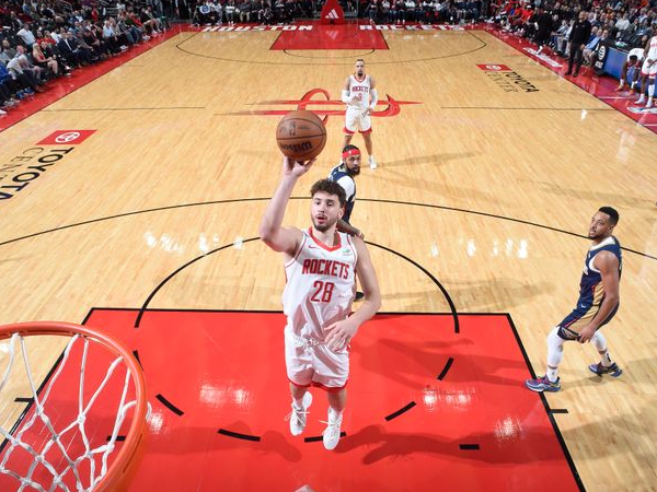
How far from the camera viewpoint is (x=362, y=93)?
8050 mm

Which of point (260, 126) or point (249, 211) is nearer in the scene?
point (249, 211)

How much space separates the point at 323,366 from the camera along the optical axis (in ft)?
10.8

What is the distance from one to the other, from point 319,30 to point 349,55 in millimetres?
5826

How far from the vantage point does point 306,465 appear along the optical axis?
366cm

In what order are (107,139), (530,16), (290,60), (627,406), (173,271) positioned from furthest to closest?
(530,16)
(290,60)
(107,139)
(173,271)
(627,406)

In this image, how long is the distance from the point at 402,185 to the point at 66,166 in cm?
612

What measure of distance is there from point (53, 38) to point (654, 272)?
57.1ft

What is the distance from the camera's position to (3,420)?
4.01 meters

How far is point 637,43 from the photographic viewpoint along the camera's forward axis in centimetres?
1377

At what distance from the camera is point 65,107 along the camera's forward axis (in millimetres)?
12269

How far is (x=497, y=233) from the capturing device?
22.0 ft

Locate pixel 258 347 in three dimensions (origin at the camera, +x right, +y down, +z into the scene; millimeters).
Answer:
(-690, 1005, 4768)

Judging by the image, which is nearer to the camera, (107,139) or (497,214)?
(497,214)

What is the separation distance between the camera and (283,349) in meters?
4.73

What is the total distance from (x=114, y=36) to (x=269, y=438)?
61.1 feet

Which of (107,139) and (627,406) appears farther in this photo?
(107,139)

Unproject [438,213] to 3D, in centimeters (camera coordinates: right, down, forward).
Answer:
(161, -47, 718)

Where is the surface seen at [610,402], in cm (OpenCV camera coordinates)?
(242, 135, 419)

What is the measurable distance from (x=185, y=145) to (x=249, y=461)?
24.3 feet

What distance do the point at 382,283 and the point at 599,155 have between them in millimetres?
5943

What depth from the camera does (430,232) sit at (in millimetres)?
6704

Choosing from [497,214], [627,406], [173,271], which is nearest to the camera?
[627,406]
